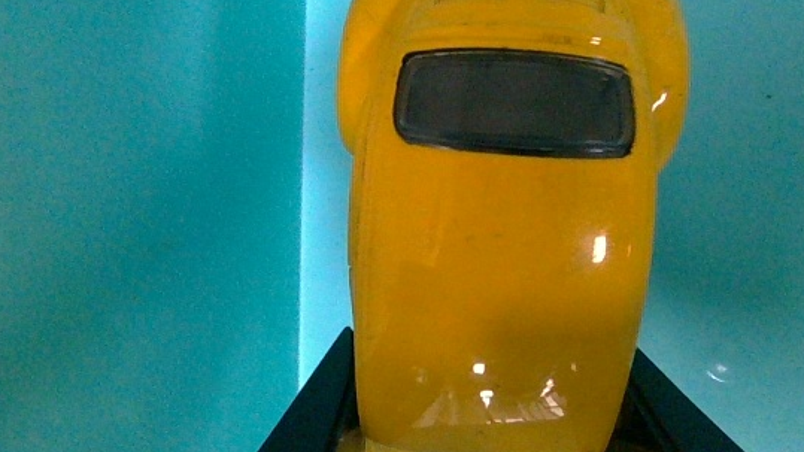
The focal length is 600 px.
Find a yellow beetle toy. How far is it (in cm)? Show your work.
Location: (503, 273)
Edges: (351, 194), (654, 221)
Apparent size = √((654 - 351)² + (221 - 194)²) = 304 px
Real size ≈ 3.6 cm
Distance from the camera = focal length × real size / apparent size = 600 × 3.6 / 304 = 7.1 cm
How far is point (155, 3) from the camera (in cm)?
11.4
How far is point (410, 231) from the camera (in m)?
0.07
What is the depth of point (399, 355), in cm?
7.2
